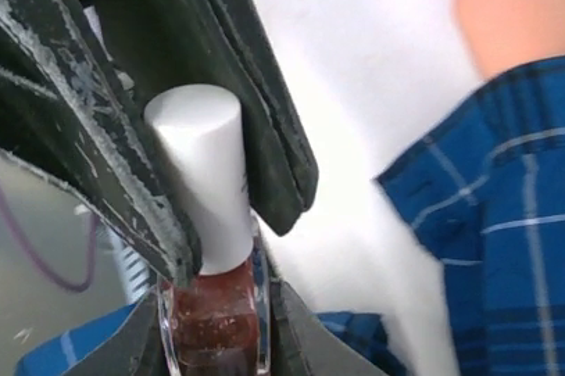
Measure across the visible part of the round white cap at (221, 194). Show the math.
Physical size ≈ 3.2 cm
Endpoints: (183, 86), (245, 260)
Size in pixels = √((245 − 183)² + (260 − 86)²) = 185 px
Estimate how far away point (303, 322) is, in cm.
11.1
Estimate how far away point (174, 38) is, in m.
0.097
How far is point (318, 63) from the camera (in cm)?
46.4
